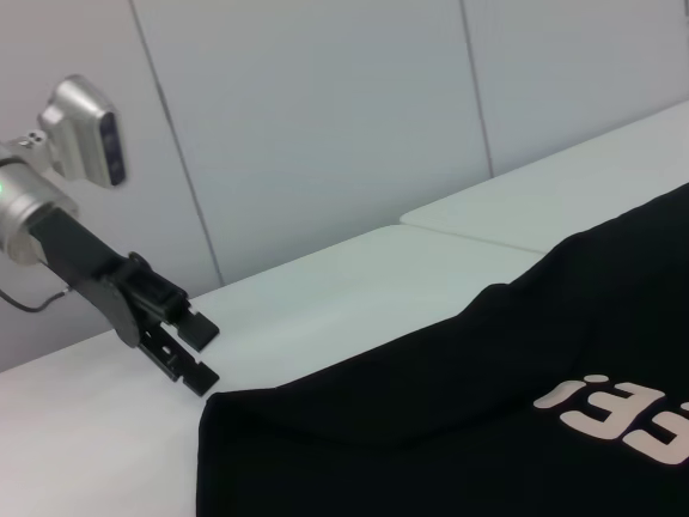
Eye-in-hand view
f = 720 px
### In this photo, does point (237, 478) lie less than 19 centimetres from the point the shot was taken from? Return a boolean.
False

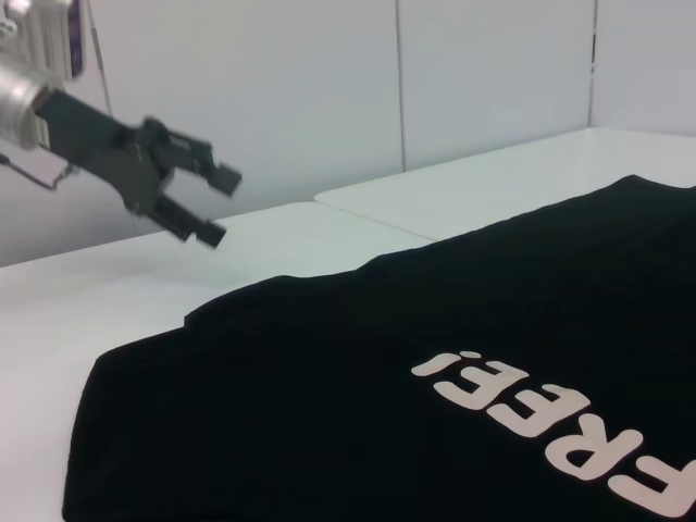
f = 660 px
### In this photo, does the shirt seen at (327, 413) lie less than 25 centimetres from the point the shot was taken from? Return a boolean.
False

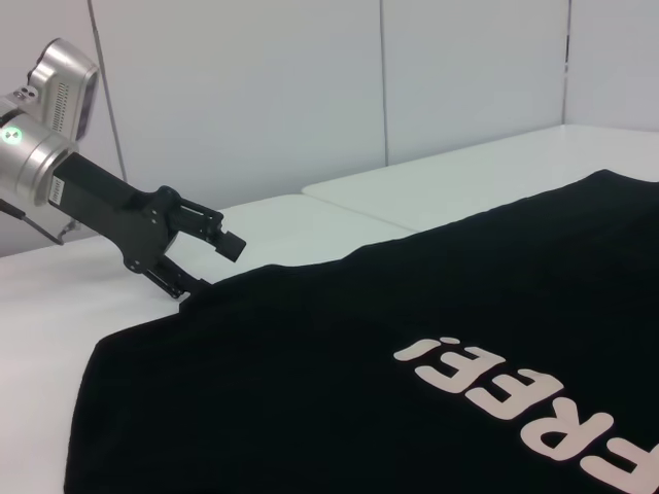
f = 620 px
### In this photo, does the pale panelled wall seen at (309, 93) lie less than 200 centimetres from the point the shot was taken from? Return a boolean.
True

